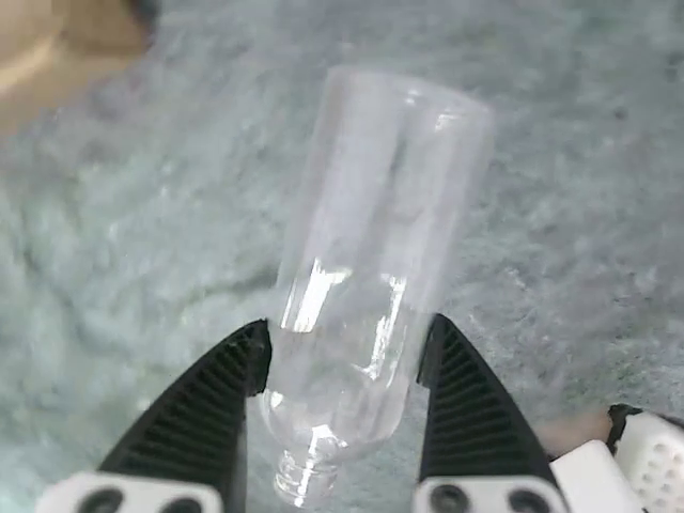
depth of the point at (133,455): 3.2 inches
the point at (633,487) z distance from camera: 8.2 inches
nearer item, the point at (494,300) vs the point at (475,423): The point at (475,423)
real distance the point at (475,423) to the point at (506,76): 4.8 inches
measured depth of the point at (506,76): 6.5 inches
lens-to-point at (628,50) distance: 6.3 inches
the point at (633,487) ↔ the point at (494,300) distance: 4.0 inches
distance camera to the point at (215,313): 8.2 inches
